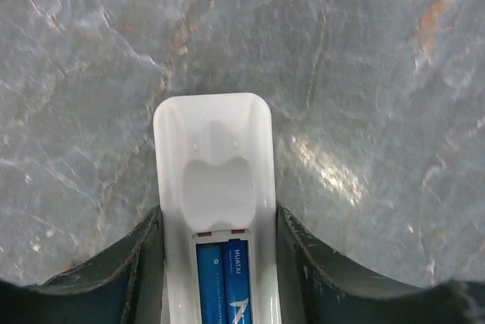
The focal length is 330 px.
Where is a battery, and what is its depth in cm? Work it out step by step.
Location: (209, 253)
Endpoints: (200, 296), (225, 294)
Apparent span = sqrt((225 - 200)^2 + (296 - 294)^2) = 25 px
Actual span: about 1.0 cm
Depth = focal length * actual span / apparent span = 330 * 1.0 / 25 = 13.2 cm
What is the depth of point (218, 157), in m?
0.139
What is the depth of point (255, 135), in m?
0.140
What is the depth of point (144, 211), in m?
0.156
